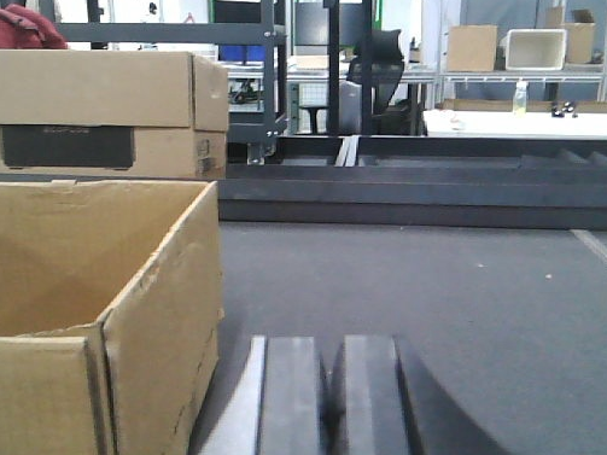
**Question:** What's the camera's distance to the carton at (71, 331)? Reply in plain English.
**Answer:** 301 mm from the camera.

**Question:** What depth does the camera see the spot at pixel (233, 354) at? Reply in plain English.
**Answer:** That's 673 mm.

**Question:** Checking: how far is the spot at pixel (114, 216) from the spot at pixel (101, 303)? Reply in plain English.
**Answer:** Straight line: 97 mm.

